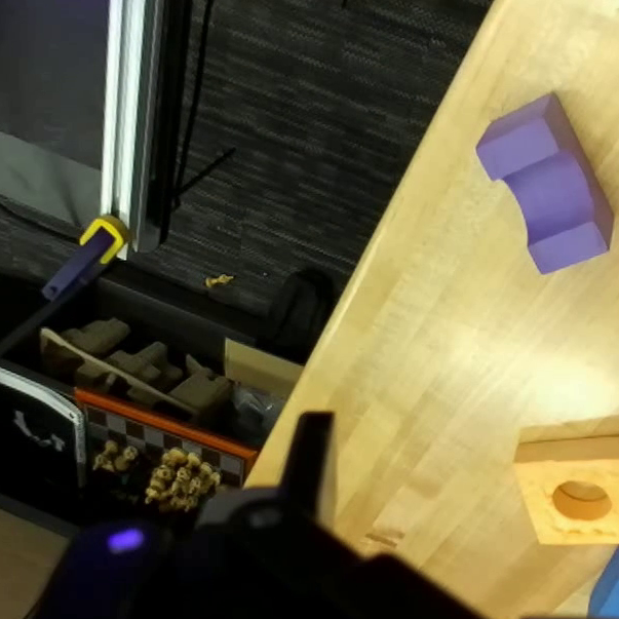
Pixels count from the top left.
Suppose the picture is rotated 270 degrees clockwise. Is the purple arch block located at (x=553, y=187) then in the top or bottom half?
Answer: top
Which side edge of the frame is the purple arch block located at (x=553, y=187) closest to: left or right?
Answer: right
